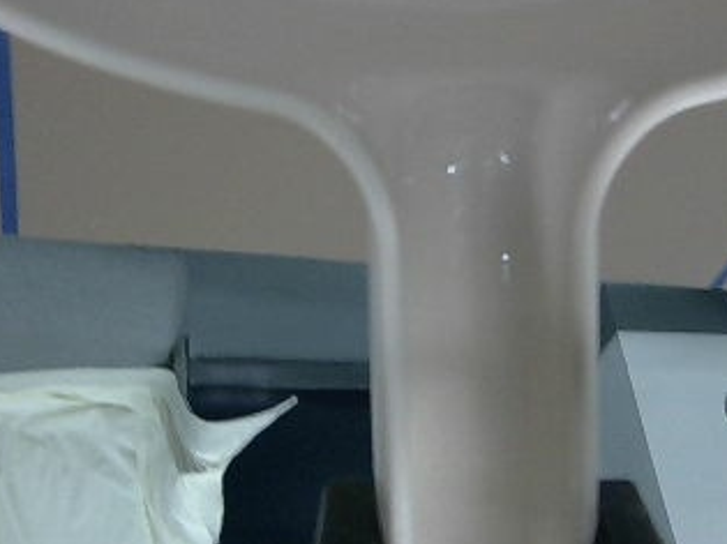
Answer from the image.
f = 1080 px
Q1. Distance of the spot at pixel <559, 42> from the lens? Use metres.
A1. 0.164 m

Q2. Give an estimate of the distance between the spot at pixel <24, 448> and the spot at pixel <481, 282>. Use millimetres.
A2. 1384 mm

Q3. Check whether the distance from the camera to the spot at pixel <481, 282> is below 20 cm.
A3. yes

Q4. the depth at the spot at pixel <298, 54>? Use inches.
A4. 6.2 in

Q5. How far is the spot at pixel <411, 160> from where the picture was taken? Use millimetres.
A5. 144 mm

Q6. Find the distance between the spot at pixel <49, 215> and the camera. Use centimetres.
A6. 62.1 cm

